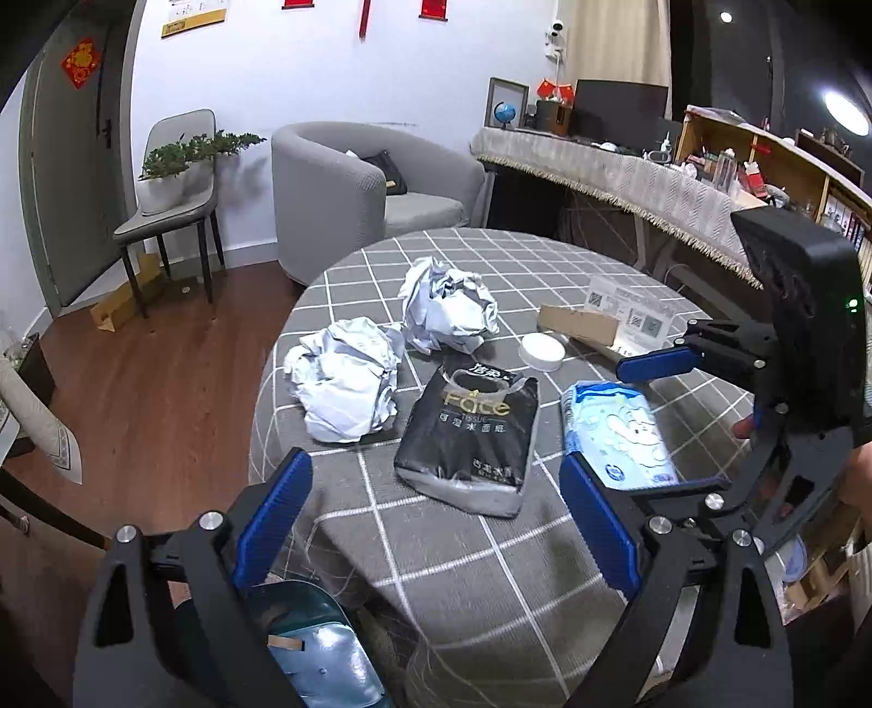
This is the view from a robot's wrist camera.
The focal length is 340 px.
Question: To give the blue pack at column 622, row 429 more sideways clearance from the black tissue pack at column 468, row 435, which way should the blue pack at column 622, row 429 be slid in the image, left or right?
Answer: right

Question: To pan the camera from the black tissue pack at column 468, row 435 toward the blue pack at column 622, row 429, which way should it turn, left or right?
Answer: right

